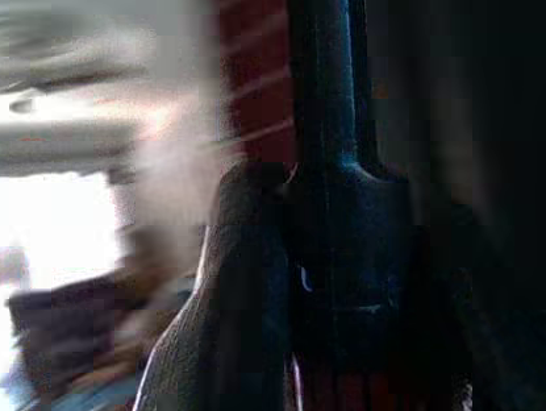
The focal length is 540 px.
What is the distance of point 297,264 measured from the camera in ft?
0.25

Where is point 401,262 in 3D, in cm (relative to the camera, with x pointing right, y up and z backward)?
(1.8, -0.8, -7.6)

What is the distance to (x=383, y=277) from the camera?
0.248 feet

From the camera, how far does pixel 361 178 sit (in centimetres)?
7.3

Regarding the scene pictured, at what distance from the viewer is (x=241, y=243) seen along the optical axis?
0.07 m

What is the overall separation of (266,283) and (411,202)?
24 mm

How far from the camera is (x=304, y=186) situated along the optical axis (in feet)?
0.25

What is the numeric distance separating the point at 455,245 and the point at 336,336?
0.02 meters

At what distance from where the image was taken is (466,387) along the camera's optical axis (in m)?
0.06

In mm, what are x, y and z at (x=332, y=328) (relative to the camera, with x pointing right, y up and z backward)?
(9, -18, -77)

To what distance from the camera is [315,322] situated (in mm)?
78

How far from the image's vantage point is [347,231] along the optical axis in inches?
2.90

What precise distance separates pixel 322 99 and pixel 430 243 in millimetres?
25

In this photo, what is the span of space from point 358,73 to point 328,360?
1.65 inches

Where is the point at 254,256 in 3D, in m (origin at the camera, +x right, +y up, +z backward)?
(-0.002, -0.007, -0.073)

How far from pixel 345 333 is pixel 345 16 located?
4.4cm

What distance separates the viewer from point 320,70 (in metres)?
0.07
